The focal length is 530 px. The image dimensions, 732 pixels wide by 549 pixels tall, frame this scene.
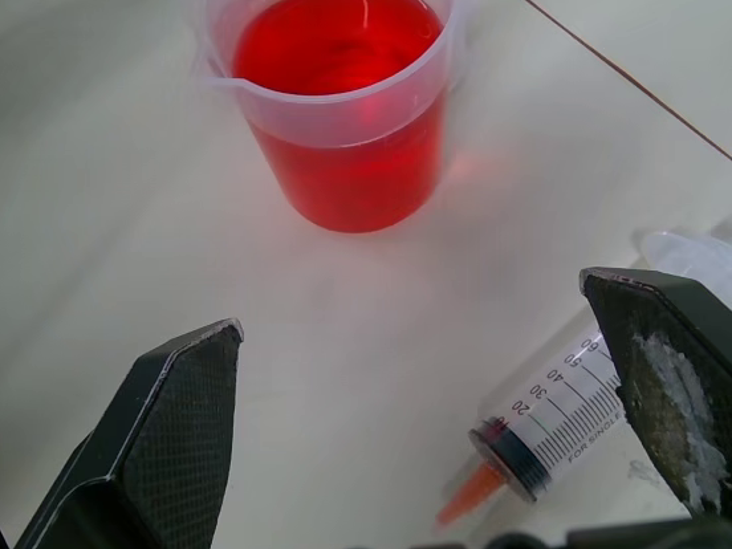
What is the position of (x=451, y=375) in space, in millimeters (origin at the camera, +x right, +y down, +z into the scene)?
(36, 43, 220)

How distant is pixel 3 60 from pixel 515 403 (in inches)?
12.85

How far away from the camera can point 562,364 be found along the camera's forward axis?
0.706 ft

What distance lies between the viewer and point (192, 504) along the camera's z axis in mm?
71

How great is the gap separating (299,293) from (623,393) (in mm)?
167

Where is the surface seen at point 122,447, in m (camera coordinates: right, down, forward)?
(-0.029, 0.020, 0.061)

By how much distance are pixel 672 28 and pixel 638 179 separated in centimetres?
9.9

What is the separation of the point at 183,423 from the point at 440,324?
167 millimetres

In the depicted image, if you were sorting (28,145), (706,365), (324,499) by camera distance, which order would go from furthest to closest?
(28,145)
(324,499)
(706,365)

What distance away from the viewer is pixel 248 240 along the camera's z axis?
0.807ft

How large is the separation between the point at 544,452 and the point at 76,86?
0.294 meters

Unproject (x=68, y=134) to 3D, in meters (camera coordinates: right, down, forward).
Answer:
(-0.156, -0.073, 0.274)

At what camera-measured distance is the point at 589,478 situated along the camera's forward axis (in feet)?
0.659

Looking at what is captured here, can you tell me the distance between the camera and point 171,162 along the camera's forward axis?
26.3 centimetres

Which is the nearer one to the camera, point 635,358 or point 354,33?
point 635,358

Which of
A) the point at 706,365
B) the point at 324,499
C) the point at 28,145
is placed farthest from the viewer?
the point at 28,145

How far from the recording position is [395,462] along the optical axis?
208 millimetres

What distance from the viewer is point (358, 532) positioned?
19.9cm

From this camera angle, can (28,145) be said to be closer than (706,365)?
No

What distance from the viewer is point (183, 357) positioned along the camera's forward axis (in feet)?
0.252

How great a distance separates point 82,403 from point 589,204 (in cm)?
24.6

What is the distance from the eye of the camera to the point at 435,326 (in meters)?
0.229

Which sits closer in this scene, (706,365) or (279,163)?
(706,365)
